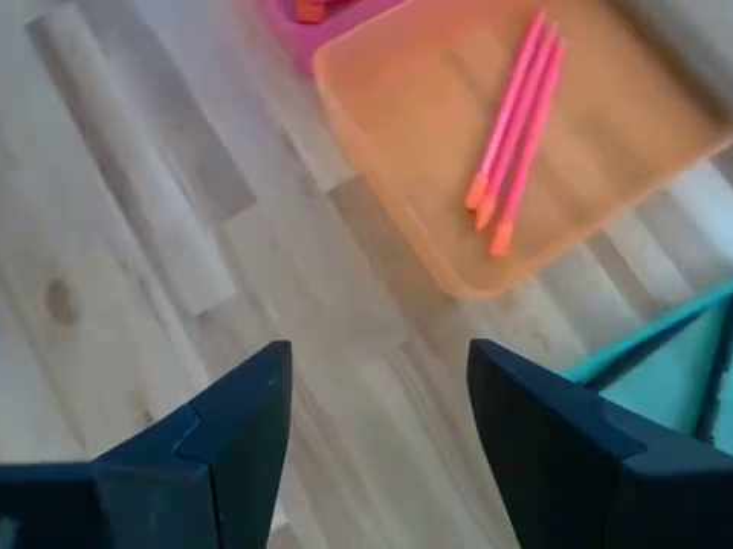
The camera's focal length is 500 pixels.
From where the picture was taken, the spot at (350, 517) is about 30.6 centimetres away.
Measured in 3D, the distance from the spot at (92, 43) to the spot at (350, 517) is 40.0 centimetres.
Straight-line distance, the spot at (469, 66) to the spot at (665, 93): 14.8 centimetres.
